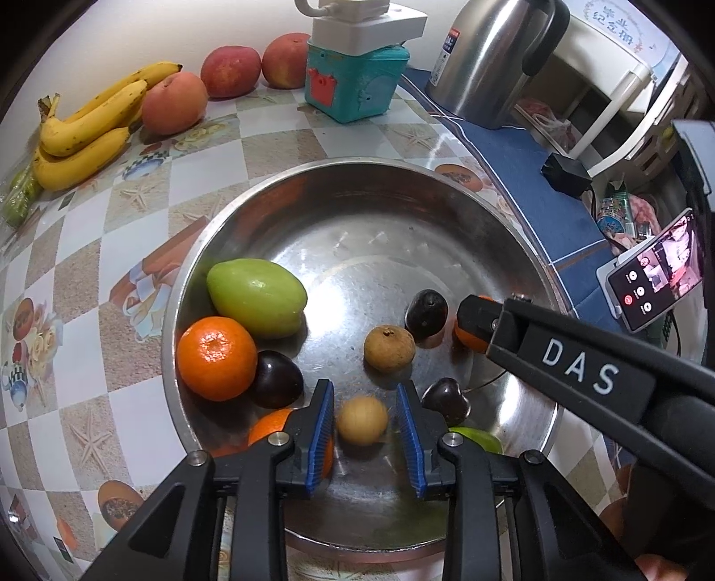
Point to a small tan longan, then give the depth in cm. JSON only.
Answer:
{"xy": [361, 420], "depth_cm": 11.6}

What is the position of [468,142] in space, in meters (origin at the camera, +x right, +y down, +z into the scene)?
(0.124, -0.201, 0.257)

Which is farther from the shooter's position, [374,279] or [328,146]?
[328,146]

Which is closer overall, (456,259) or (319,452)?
(319,452)

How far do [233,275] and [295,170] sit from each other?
0.078 m

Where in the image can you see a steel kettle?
[487, 58]

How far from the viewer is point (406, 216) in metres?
0.188

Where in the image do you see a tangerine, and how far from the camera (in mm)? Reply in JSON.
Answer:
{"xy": [216, 358], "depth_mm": 100}

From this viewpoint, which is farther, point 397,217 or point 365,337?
point 397,217

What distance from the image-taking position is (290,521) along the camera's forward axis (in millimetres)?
97

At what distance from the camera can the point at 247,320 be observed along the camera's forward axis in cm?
12.1

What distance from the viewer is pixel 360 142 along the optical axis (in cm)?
21.7

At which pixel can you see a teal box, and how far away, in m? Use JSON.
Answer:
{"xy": [353, 85], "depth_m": 0.181}

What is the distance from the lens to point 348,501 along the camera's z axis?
4.83 inches

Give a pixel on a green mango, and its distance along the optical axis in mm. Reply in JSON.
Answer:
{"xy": [257, 297], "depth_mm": 121}

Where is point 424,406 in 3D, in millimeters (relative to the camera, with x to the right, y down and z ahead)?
(34, 50, 140)

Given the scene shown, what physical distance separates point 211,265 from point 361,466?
5.37 inches

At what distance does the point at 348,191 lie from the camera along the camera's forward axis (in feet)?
0.563

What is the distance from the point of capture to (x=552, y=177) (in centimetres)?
26.6

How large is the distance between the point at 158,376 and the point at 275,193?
0.131m

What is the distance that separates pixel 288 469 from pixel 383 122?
0.303m

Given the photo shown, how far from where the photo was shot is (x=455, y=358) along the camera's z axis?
0.547 feet

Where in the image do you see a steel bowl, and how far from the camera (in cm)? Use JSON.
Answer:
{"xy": [358, 179], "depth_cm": 16.8}
